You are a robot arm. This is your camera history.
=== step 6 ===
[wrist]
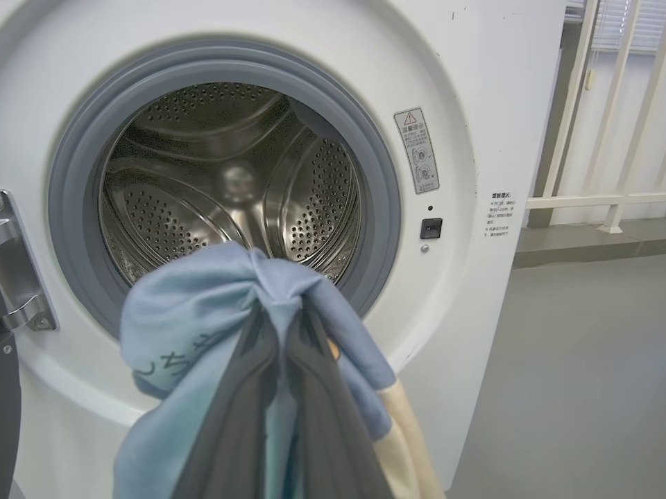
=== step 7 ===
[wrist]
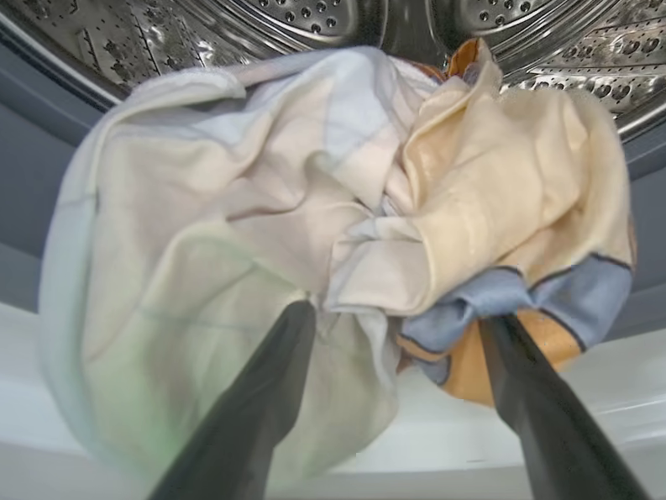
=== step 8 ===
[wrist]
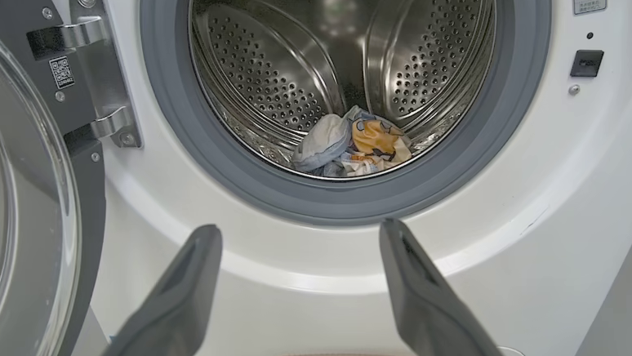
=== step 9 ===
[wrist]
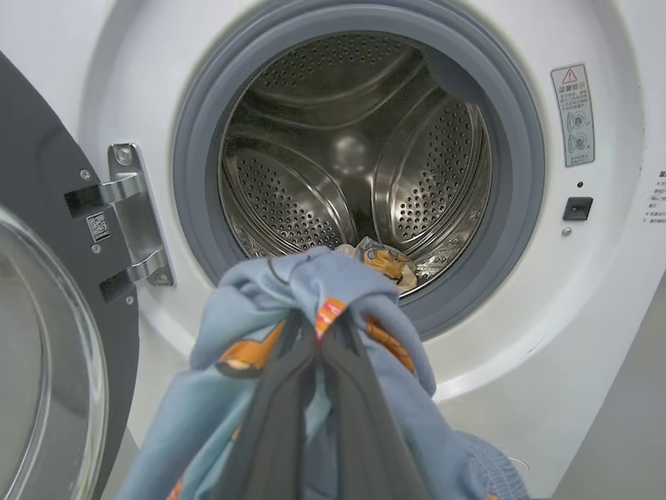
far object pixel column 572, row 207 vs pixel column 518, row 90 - Pixel column 572, row 207.
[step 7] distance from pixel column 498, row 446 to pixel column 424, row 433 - 36 millimetres.
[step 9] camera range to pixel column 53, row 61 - 235 millimetres.
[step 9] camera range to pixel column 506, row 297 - 353 millimetres.
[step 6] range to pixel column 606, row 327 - 1010 millimetres.
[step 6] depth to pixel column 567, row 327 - 994 millimetres.
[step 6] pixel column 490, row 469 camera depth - 613 millimetres.
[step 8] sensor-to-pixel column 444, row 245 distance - 421 millimetres.
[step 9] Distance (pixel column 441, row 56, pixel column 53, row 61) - 293 millimetres.
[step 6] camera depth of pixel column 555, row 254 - 1387 millimetres.
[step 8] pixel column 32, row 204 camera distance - 230 millimetres.
